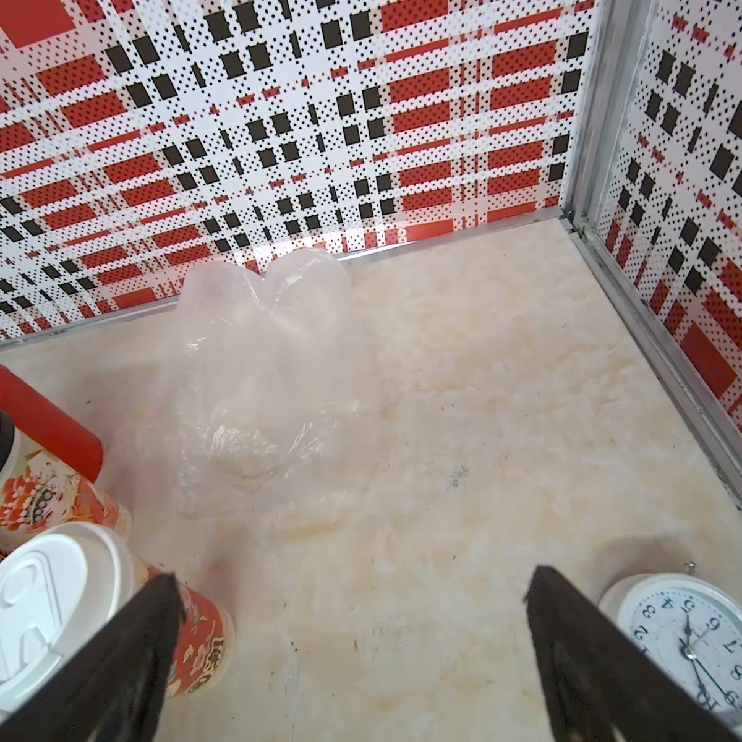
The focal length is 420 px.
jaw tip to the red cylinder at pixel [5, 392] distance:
0.426 m.
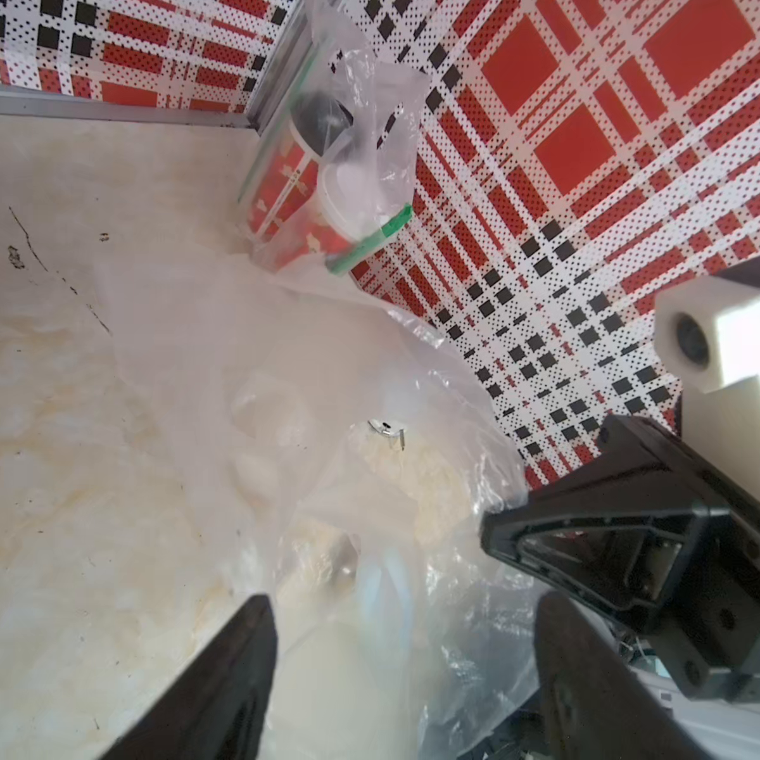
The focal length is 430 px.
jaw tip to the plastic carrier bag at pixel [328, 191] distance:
0.401 m.
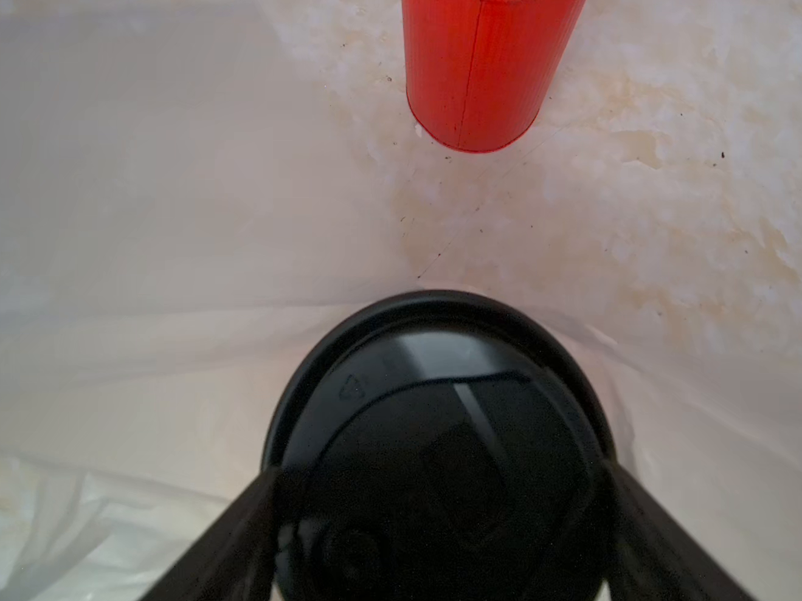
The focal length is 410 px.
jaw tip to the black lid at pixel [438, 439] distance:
0.012 m.
